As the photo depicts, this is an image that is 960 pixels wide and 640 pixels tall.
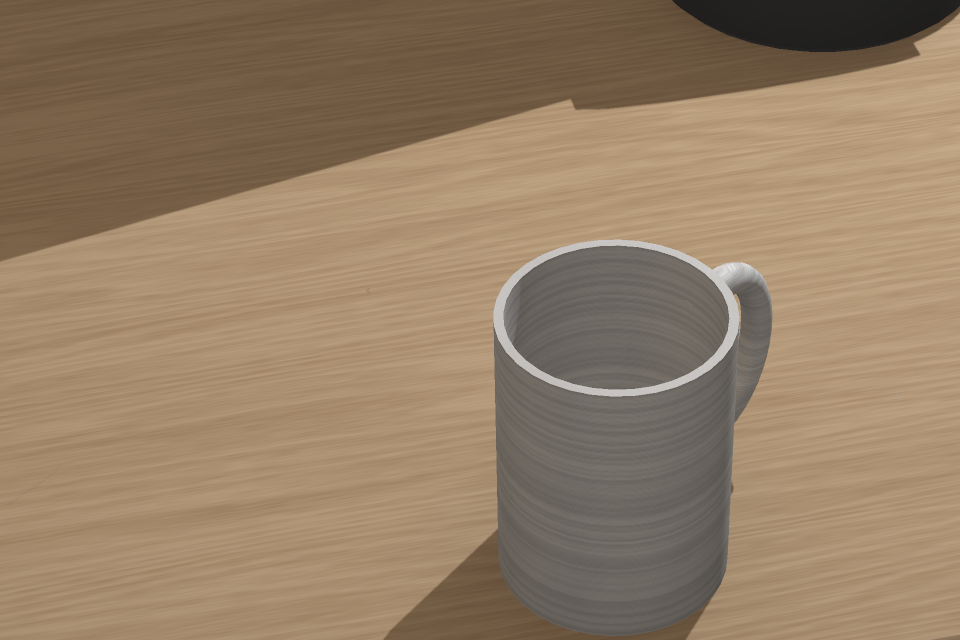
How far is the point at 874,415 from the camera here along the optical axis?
3.142 ft

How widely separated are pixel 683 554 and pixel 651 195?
0.220m

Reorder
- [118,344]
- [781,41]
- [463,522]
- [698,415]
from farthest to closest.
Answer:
[781,41]
[118,344]
[463,522]
[698,415]

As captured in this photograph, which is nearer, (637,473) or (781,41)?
(637,473)

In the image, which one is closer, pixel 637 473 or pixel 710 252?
pixel 637 473

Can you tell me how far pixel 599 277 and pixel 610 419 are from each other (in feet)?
0.228

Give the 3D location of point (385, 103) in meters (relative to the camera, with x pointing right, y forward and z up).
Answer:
(-0.036, 1.102, 0.083)

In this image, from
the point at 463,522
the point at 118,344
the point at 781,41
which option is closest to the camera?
the point at 463,522

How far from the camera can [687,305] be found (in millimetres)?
876

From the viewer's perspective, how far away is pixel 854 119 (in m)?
1.088

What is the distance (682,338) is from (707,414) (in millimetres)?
53

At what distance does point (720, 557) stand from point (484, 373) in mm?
128

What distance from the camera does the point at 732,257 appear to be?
1.024 meters

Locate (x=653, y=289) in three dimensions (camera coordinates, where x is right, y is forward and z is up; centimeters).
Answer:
(5.3, 88.0, 0.9)

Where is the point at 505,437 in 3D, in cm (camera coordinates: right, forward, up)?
(0.8, 85.9, -3.5)

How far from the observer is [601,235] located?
1.036m

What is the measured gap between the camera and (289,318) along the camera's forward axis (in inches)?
39.49

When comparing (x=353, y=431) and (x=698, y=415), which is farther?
(x=353, y=431)

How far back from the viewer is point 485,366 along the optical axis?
98.1 centimetres

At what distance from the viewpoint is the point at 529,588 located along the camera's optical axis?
2.904 feet

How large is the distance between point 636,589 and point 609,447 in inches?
2.34

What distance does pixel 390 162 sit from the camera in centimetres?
107.2

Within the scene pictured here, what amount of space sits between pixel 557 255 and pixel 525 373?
54 mm
